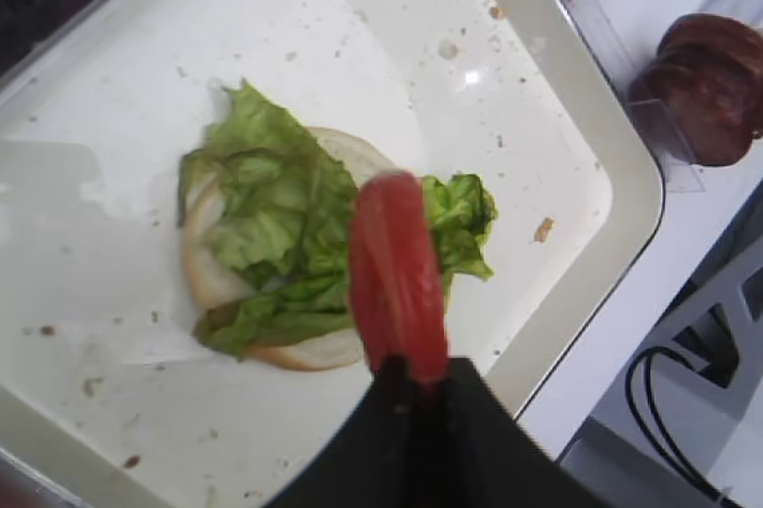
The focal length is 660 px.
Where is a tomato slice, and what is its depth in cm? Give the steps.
Position in the image: (397, 291)
Endpoints: (381, 175), (403, 356)
Size in pixels = √((403 - 381)² + (356 - 175)²) = 182 px
Physical size ≈ 3.3 cm
Depth = focal length × physical size / size in pixels = 660 × 3.3 / 182 = 12.0 cm
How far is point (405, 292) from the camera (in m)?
0.110
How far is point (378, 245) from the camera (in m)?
0.116
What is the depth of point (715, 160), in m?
0.303
